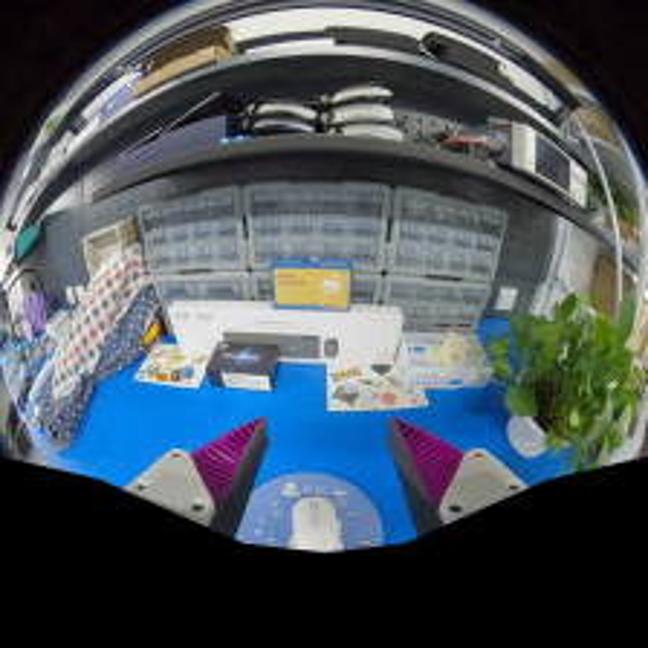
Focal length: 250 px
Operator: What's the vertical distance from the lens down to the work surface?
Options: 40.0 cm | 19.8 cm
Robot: 40.0 cm
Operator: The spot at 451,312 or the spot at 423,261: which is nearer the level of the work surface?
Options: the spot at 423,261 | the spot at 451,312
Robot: the spot at 451,312
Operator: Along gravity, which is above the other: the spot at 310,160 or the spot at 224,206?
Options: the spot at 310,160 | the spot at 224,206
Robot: the spot at 310,160
